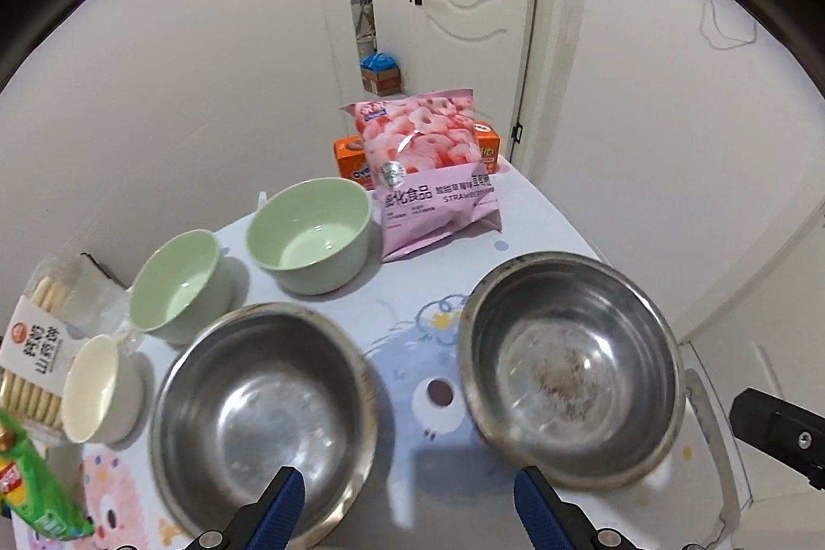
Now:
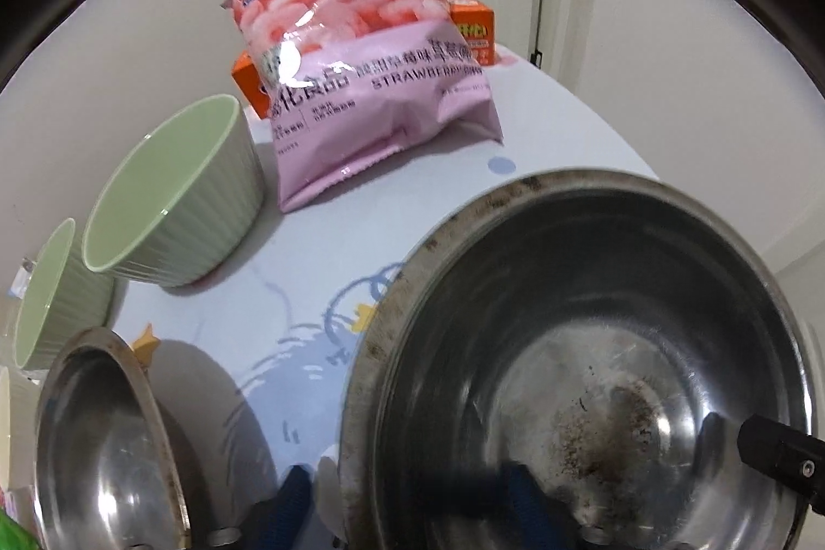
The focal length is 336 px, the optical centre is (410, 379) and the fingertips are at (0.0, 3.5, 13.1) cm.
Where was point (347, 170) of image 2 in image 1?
[422, 243]
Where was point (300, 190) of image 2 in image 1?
[395, 251]
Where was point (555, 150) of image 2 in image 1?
[530, 235]
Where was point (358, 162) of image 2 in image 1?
[428, 239]
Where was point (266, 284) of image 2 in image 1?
[376, 299]
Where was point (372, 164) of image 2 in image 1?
[436, 241]
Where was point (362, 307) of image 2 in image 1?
[436, 315]
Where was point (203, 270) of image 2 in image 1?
[335, 287]
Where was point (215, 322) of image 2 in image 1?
[343, 317]
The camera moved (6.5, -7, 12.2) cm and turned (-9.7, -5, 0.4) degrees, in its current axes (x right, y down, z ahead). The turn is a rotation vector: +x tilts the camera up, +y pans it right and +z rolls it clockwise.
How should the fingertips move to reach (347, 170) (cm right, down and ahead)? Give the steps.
In image 1: (422, 243)
Lens distortion: too large to triangulate
Estimated depth ≈ 13.7 cm
Right of the camera ≈ -3.0 cm
Down from the camera ≈ -10.0 cm
From the fingertips = (right, down, depth) - fingertips = (-3.0, -10.0, 13.7) - (0.0, 3.5, 13.1) = (-3.0, -13.5, 0.6) cm
Between the fingers? no
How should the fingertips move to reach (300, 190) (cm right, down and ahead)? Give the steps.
In image 1: (395, 251)
Lens distortion: too large to triangulate
Estimated depth ≈ 14.1 cm
Right of the camera ≈ -5.4 cm
Down from the camera ≈ -9.3 cm
From the fingertips = (right, down, depth) - fingertips = (-5.4, -9.3, 14.1) - (0.0, 3.5, 13.1) = (-5.4, -12.8, 1.0) cm
Between the fingers? no
